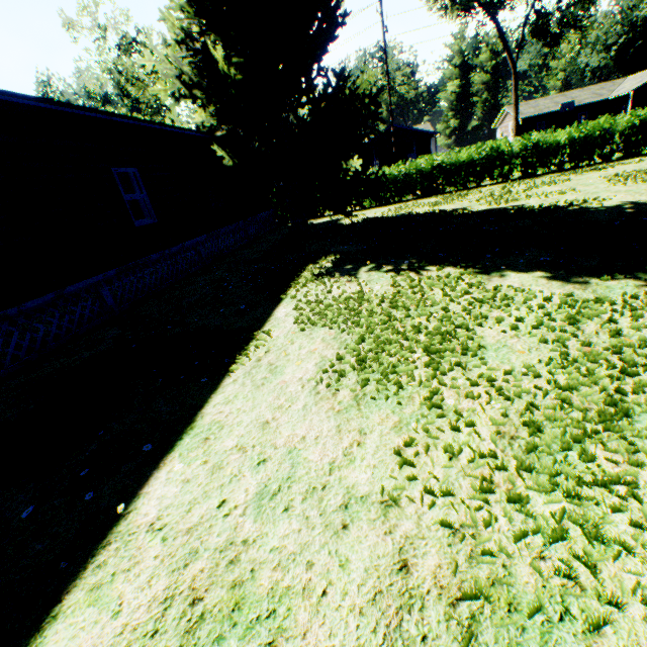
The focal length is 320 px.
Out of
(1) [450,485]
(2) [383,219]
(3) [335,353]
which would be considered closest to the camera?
(1) [450,485]

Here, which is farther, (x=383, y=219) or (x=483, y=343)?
(x=383, y=219)

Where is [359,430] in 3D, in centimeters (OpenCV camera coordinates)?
(33, 98, 298)

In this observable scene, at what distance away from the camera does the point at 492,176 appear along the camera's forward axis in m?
18.9

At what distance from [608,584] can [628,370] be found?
2045 mm

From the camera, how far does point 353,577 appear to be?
6.23ft

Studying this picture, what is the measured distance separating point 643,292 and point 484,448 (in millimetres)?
3506

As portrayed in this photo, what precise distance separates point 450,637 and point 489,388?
2.06 m

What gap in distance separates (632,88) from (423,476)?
5754 cm

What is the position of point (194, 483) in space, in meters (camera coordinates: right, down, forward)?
(-1.11, 1.38, 2.79)

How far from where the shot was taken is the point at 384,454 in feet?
8.77

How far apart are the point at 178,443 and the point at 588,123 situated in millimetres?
25449

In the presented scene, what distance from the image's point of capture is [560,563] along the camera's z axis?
1.73 metres

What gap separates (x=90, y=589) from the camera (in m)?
2.14

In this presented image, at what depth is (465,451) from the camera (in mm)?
2541

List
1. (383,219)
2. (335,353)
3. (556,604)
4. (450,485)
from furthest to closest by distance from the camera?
(383,219) → (335,353) → (450,485) → (556,604)

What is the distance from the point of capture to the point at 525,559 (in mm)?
1813

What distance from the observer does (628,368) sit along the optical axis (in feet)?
9.62

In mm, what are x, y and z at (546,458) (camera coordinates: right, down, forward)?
(1619, 980, 2350)

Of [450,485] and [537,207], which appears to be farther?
[537,207]

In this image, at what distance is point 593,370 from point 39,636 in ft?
15.3

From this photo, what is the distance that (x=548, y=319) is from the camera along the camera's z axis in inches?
159

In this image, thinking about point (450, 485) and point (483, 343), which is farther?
point (483, 343)
